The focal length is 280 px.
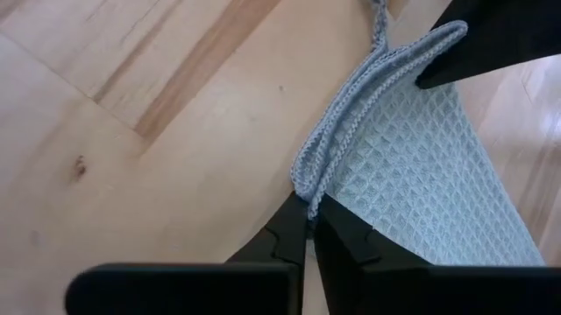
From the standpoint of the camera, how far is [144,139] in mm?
88

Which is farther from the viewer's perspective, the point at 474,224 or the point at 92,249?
the point at 474,224

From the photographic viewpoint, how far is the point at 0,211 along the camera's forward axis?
7.3 centimetres

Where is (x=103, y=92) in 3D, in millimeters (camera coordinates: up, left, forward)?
(20, 52, 82)

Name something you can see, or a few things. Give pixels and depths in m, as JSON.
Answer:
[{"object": "tabletop", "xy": [131, 114], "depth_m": 0.086}, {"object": "microfiber towel", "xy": [412, 166], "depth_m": 0.134}]

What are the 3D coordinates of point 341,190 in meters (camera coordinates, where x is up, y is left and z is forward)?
(-0.012, -0.023, 0.113)

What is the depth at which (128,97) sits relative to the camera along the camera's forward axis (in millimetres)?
85

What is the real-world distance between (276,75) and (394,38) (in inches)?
2.59

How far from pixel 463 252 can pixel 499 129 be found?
0.311 feet

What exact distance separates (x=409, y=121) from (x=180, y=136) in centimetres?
10.2

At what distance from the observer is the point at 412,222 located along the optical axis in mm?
134

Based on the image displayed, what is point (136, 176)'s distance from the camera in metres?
0.087

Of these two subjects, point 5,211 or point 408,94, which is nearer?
point 5,211

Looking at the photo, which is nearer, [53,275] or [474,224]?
[53,275]

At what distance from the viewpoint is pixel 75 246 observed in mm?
81

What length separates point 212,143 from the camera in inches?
3.88

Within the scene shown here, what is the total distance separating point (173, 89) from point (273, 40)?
42 mm

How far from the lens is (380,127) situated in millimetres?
123
